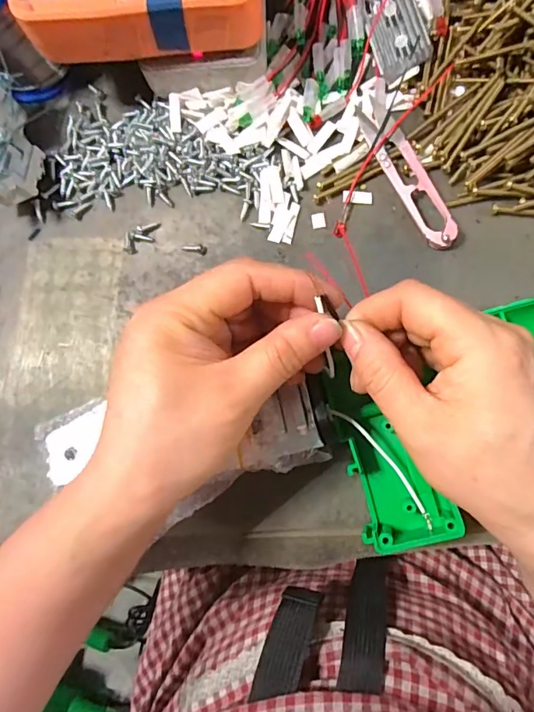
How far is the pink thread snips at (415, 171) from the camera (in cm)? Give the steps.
Edge pixels: (366, 87), (449, 248)
Real size ≈ 11.0 cm
Size in the image = √((449 − 366)² + (248 − 87)²) = 181 px
Focal length ≈ 450 px
Distance from the camera = focal length × real size ÷ size in the image = 450 × 11.0 ÷ 181 = 27.3 cm
